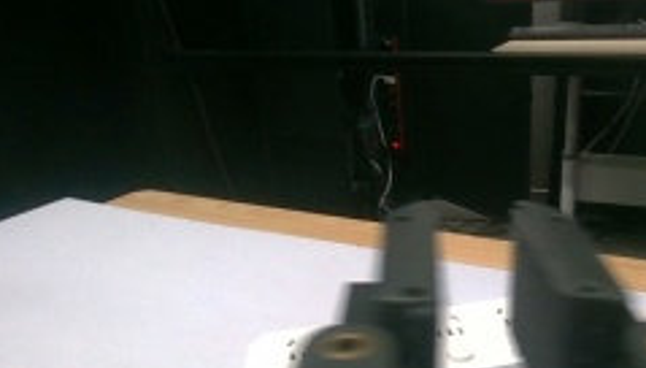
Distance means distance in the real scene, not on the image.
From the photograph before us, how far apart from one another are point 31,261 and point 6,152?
65.3 cm

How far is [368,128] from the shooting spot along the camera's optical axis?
7.409 ft

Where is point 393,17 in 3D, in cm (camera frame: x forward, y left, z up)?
(231.2, -28.2, 64.8)

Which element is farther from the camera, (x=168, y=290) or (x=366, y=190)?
(x=366, y=190)

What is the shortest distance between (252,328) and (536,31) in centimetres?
134.4

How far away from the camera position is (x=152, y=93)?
4.477ft

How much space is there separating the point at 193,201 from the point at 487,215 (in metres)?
1.78

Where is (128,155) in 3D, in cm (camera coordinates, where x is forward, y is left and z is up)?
(142.8, 43.6, 6.2)

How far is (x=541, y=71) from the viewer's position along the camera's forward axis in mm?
1143

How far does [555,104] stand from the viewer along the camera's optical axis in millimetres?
1980

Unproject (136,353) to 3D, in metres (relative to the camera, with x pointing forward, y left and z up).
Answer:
(0.409, 0.122, -0.114)

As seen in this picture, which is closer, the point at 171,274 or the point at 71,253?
the point at 171,274

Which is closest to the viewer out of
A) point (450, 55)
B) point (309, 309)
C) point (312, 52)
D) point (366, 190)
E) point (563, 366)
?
point (563, 366)

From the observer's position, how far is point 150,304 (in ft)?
1.56

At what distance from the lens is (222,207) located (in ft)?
2.42

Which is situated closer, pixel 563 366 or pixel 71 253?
pixel 563 366

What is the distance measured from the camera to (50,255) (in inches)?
23.46

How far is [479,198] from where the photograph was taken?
2.33 metres

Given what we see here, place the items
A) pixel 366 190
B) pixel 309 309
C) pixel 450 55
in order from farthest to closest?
1. pixel 366 190
2. pixel 450 55
3. pixel 309 309

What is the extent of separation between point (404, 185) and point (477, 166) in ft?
1.04

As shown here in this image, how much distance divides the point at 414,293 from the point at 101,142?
4.495 feet

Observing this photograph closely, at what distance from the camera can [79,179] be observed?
130.7 cm

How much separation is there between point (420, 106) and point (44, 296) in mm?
2020
